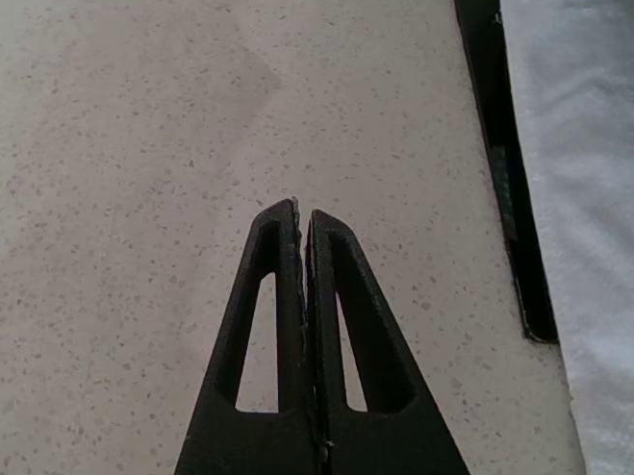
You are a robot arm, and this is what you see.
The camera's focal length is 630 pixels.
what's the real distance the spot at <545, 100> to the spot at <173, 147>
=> 23.5 cm
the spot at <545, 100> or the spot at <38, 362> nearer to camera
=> Looks like the spot at <38, 362>.
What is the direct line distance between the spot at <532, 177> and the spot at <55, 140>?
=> That's roughly 29.3 cm.
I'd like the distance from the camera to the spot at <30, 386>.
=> It's 29.7 cm away.
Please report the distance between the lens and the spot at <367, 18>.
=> It's about 46.4 cm away.
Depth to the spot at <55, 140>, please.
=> Its depth is about 38.7 cm.
